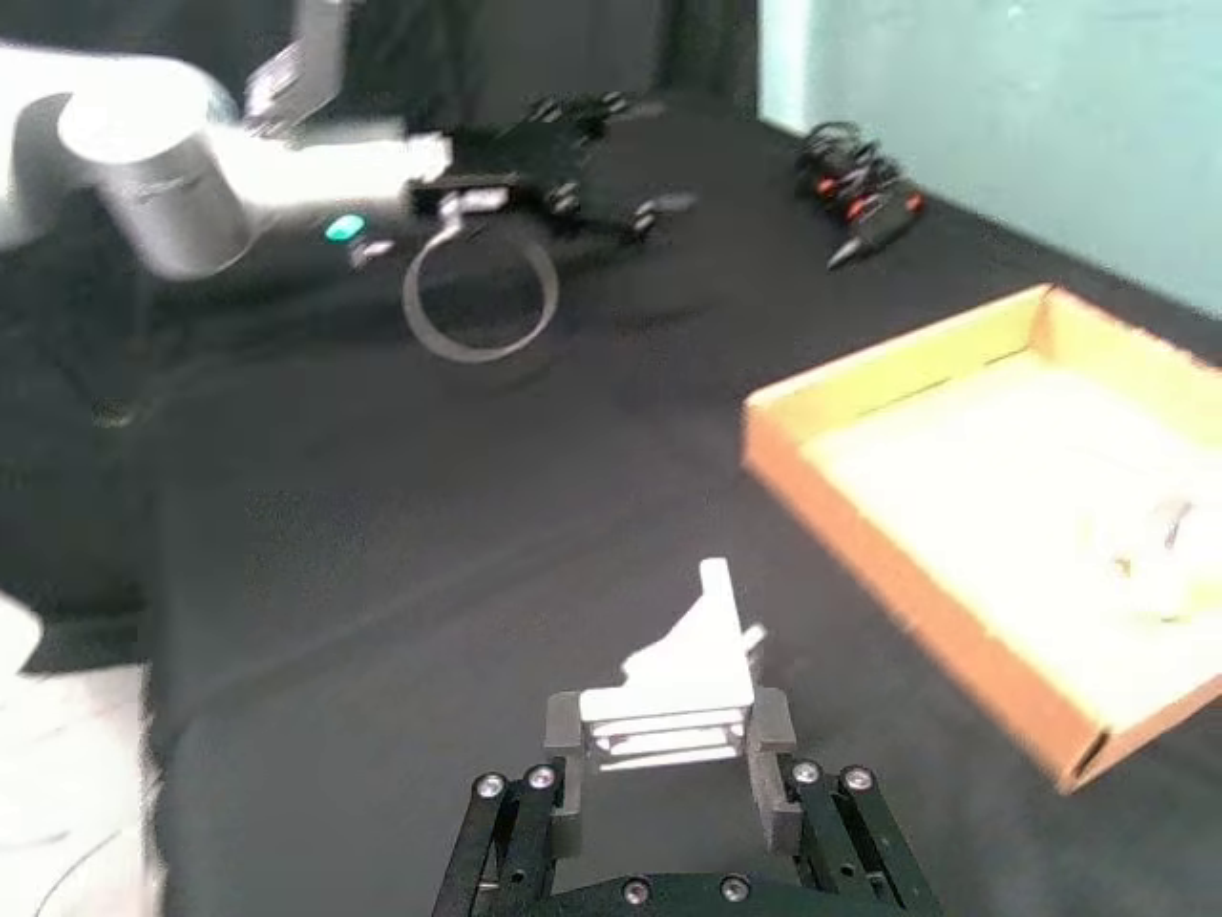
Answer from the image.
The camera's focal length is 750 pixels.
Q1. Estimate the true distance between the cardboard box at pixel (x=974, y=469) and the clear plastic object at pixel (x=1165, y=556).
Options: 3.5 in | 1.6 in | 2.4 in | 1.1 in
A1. 3.5 in

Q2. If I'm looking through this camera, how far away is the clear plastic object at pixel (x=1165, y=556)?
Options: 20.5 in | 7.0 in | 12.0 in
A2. 12.0 in

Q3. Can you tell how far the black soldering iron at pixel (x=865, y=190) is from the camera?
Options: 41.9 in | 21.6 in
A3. 21.6 in

